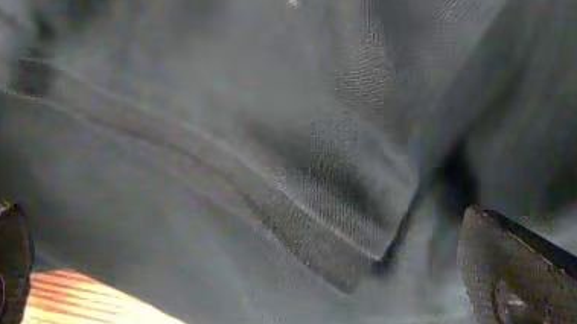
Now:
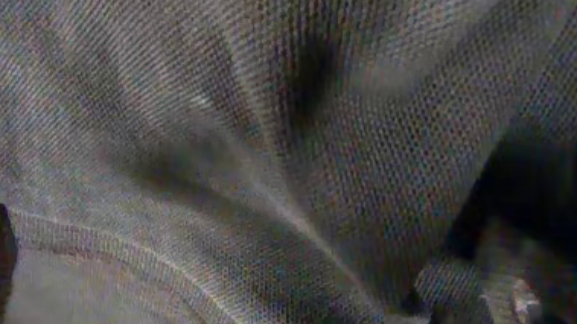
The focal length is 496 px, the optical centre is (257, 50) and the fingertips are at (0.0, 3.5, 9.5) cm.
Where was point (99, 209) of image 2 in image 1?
[181, 99]
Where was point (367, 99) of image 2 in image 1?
[411, 1]
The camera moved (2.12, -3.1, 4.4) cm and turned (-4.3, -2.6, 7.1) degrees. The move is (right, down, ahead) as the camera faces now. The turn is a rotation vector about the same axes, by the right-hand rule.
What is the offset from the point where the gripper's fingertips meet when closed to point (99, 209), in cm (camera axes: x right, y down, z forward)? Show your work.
In image 1: (181, 99)
Lens distortion: small
Without the rotation = (181, 99) rotated by (4.3, 2.6, -7.1) degrees = (208, 69)
Disparity in y = 69 − 209 = -140 px
Pixels from centre = 69 − 50 = 19 px
Depth = (focal length × move down − pixels from centre × move ahead) ÷ disparity = (496 × (-3.1) − 19 × 4.4) ÷ (-140) = (-1537.6 − 83.6) ÷ (-140) = -1621.2 ÷ (-140) = 11.6 cm
Right of the camera = (x − centre x) × depth ÷ focal length = (99 − 257) × 11.6 ÷ 496 = -3.7 cm
Down from the camera = (y − centre y) × depth ÷ focal length = (209 − 50) × 11.6 ÷ 496 = 3.7 cm
Offset = (right, down, depth) − fingertips = (-3.7, 3.7, 11.6) − (0.0, 3.5, 9.5) = (-3.7, 0.2, 2.1) cm
Between the fingers? no
